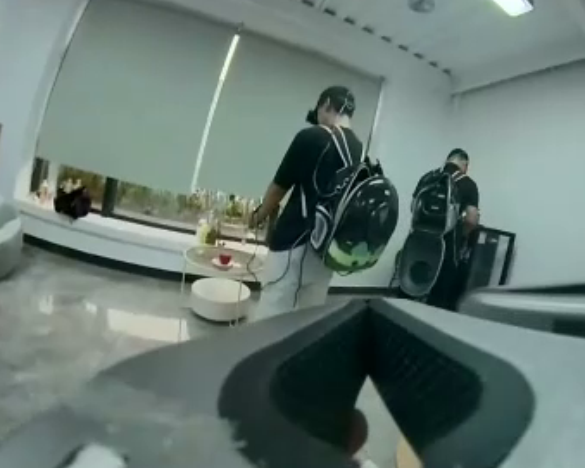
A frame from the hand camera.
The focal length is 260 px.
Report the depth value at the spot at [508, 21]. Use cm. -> Roughly 119.4 centimetres.
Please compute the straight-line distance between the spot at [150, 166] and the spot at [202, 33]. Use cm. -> Roughly 136.7 centimetres.
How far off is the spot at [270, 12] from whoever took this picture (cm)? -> Roughly 196.0 centimetres.
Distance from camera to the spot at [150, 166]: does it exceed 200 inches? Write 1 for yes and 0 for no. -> 0
